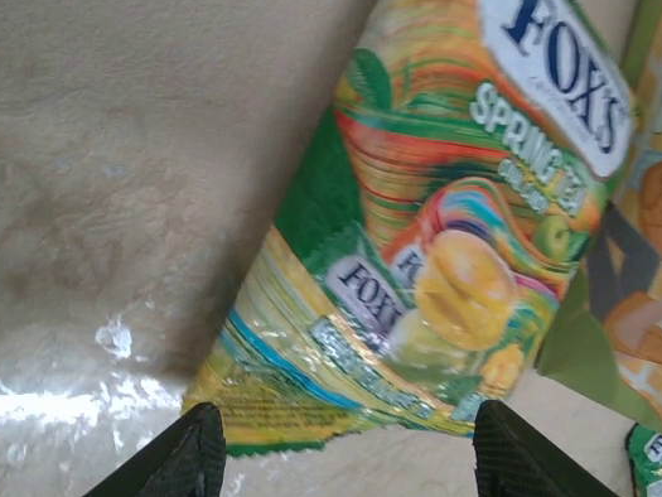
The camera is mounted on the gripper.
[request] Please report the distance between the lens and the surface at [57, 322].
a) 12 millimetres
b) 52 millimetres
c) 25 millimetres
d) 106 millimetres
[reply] d
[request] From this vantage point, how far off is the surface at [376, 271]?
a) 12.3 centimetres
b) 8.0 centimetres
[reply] a
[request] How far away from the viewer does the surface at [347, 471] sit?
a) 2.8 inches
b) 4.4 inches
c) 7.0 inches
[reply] c
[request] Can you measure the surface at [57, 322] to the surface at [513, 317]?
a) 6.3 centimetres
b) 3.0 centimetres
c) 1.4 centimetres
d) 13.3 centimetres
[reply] d
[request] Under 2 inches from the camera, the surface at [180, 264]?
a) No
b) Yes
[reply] a
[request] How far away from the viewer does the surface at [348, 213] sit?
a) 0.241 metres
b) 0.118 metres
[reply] b
